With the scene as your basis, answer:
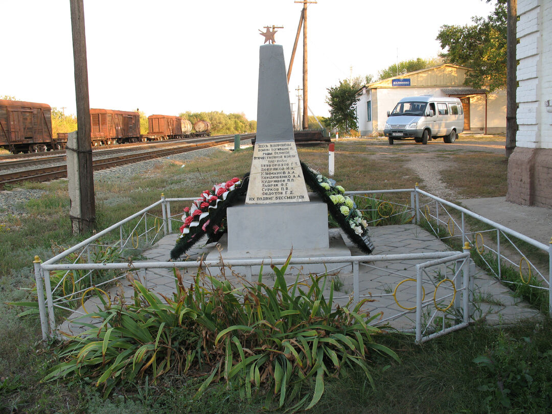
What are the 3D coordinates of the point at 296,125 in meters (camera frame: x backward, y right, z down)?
(-46.75, 2.03, -8.20)

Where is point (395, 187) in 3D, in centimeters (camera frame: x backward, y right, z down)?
(-1044, 269, -43)

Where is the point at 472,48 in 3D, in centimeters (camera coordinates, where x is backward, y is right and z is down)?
(-2588, 1091, -884)

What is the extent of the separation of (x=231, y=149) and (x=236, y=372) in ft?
95.5

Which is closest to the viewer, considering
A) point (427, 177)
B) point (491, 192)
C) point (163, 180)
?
point (491, 192)

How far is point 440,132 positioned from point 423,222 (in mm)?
16079

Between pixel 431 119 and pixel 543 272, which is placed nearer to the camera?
pixel 543 272

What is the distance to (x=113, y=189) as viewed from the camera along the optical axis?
42.5 ft

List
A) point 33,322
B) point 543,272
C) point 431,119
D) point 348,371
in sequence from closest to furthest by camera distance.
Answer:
point 348,371 → point 33,322 → point 543,272 → point 431,119

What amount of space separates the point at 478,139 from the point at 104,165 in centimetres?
1796

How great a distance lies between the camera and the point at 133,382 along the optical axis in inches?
130

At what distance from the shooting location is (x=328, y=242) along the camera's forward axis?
5902 millimetres

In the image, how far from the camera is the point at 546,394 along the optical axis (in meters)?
2.78

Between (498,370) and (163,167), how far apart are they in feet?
58.4

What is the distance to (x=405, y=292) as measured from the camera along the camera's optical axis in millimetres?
4723

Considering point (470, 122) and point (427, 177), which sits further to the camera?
point (470, 122)

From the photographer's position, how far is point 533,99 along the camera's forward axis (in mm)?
7621

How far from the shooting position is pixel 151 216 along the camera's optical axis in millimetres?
8398

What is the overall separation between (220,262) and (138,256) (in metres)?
3.05

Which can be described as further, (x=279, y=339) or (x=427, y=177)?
(x=427, y=177)

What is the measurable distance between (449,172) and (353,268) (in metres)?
9.13

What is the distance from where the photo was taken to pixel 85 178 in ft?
25.0

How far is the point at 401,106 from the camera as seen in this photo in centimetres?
2238
